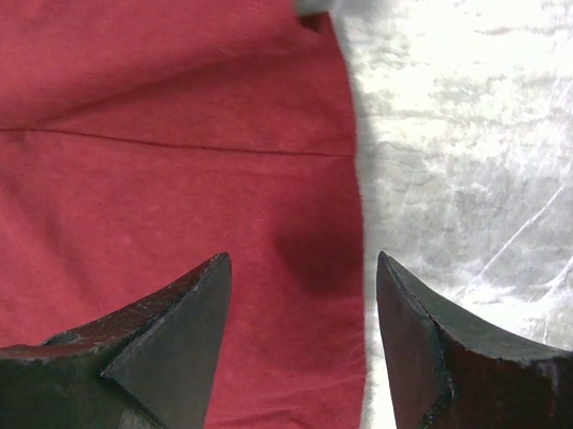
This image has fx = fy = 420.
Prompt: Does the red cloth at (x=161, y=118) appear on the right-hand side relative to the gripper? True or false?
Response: False

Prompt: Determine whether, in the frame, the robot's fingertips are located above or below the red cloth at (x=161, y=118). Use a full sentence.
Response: In the frame, the robot's fingertips are below the red cloth at (x=161, y=118).

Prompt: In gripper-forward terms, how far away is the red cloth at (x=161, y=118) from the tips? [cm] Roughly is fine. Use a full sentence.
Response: The forward offset of the red cloth at (x=161, y=118) from the gripper's fingertips along the gripper's axis is 5 cm.

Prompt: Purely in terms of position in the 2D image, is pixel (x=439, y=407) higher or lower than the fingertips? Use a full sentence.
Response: Pixel (x=439, y=407) is lower in the 2D image.

